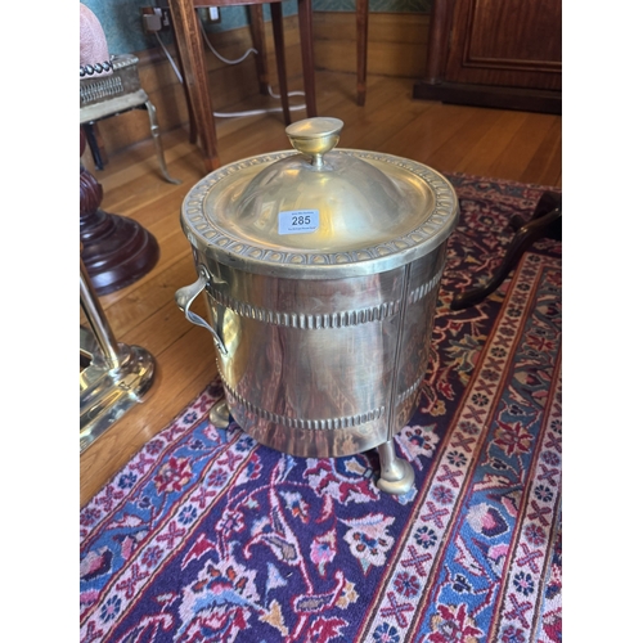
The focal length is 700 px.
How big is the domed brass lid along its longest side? 33.8 cm.
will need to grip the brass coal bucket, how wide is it 32.9 cm.
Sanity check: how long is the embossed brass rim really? 32.1 cm.
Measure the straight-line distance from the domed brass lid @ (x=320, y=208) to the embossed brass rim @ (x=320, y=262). 8.3 cm.
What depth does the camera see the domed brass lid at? 84.6 cm.
